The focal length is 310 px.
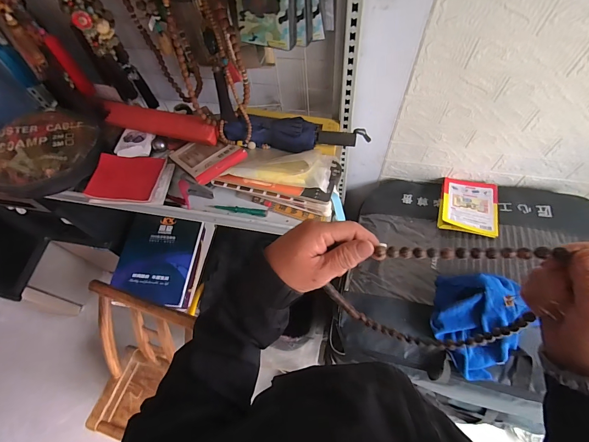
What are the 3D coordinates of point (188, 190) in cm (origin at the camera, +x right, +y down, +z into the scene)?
(-25.8, -7.4, 74.7)

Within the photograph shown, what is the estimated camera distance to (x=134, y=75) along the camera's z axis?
0.758m

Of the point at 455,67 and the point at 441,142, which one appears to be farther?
the point at 441,142

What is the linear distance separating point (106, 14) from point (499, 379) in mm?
1166

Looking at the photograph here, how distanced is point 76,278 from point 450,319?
170.4 centimetres

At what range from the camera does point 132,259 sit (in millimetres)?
1296

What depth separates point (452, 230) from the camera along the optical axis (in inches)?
34.67

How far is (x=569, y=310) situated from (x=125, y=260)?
139.5cm

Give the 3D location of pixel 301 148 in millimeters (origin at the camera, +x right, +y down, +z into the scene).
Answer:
(16, -173, 729)

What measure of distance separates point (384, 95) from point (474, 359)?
0.666 metres

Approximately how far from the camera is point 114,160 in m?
0.791

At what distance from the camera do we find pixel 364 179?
1077 mm

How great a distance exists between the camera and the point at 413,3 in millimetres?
581

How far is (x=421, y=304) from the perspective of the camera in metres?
0.788

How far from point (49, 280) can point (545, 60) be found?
1.908 m

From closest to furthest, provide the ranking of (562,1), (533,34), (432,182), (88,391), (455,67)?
(562,1)
(533,34)
(455,67)
(432,182)
(88,391)

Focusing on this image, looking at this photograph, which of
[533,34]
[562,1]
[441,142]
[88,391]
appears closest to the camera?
[562,1]

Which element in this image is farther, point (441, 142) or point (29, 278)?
point (29, 278)

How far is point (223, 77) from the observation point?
2.129 ft

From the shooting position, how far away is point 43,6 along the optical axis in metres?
0.712

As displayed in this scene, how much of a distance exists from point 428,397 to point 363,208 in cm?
58.8

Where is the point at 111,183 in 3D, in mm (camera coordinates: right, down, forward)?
(-464, -94, 779)

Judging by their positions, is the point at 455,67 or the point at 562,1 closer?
the point at 562,1
